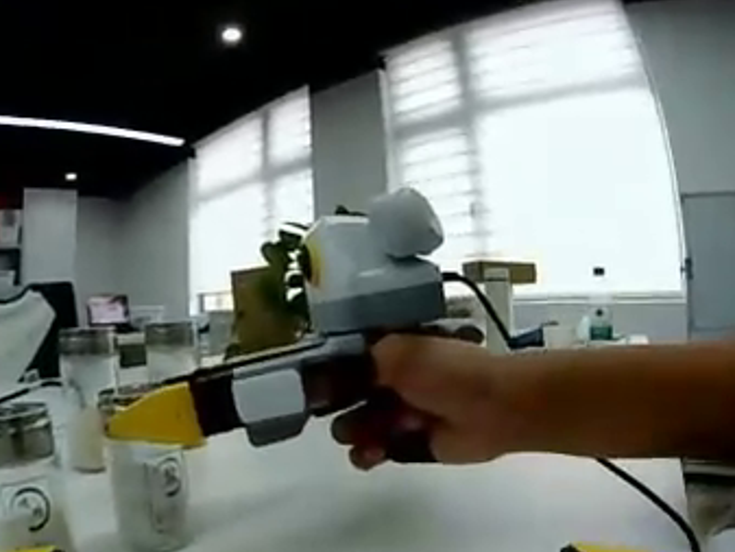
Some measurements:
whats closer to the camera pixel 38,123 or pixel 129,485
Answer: pixel 129,485
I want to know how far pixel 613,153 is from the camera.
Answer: ~213 cm
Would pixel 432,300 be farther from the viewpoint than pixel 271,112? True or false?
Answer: false
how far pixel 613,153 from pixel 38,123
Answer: ~398 cm
